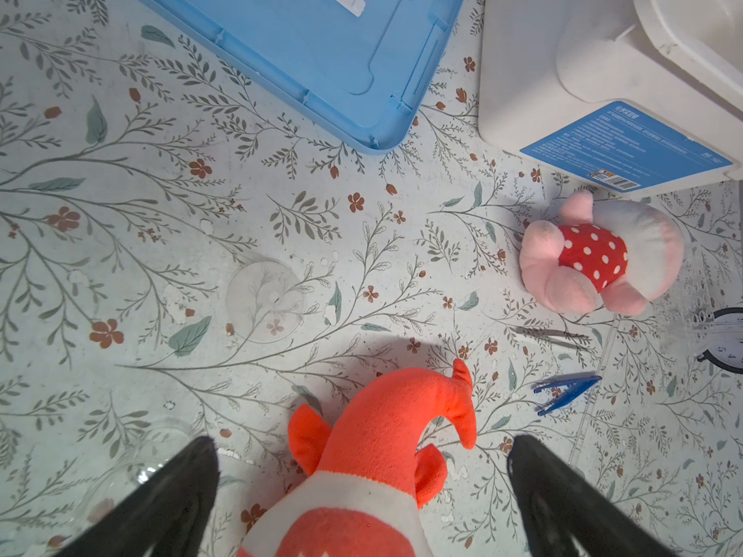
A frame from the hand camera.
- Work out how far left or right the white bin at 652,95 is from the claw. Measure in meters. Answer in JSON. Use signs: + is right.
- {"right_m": 0.222}
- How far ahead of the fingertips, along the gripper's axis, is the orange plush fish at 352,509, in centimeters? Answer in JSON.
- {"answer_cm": 4.7}
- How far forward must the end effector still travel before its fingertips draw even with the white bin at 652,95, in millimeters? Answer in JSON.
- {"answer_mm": 207}
